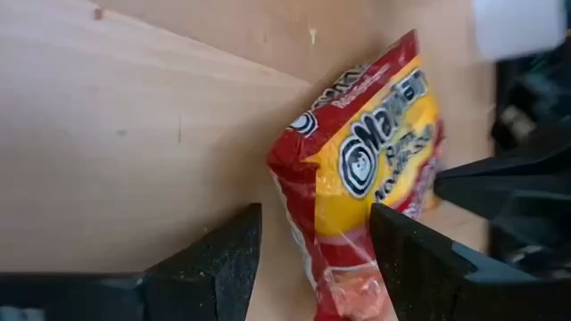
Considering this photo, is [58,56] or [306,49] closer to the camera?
[58,56]

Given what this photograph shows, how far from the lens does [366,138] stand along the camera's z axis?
0.129 metres

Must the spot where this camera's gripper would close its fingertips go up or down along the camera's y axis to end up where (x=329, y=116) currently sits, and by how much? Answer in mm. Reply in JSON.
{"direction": "up", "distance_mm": 38}

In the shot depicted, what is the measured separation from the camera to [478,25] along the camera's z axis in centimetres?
34.0

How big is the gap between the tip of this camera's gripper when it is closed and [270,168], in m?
0.024

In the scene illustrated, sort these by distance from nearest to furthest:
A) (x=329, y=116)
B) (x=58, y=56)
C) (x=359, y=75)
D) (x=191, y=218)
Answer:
(x=58, y=56)
(x=191, y=218)
(x=329, y=116)
(x=359, y=75)

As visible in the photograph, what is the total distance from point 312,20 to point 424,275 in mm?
122

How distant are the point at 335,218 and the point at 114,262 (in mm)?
74

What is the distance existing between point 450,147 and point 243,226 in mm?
301

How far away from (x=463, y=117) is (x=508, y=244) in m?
0.209

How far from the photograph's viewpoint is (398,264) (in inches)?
3.28

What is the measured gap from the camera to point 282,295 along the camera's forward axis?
12.8 cm

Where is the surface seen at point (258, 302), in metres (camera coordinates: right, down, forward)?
(-0.012, 0.057, 0.118)

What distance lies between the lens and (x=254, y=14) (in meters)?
0.114

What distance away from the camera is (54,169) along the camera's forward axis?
0.229 feet

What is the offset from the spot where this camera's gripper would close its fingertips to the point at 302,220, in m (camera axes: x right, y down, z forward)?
(-0.004, 0.003, 0.001)

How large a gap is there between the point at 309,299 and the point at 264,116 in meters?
0.092

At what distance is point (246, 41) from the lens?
0.112 m

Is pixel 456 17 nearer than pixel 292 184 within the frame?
No

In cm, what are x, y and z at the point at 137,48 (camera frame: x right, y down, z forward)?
(-4.4, -3.3, 8.3)

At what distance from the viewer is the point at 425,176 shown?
16.8 centimetres

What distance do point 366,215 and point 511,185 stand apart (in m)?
0.108

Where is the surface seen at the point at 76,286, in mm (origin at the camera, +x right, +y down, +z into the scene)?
(-26, 15, 35)

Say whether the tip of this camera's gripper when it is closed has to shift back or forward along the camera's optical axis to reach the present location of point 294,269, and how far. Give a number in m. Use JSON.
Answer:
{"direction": "forward", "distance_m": 0.024}

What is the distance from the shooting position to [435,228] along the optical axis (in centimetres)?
28.2

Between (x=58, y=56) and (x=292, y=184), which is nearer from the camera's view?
(x=58, y=56)

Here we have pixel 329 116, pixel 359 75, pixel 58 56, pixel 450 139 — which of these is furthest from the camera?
pixel 450 139
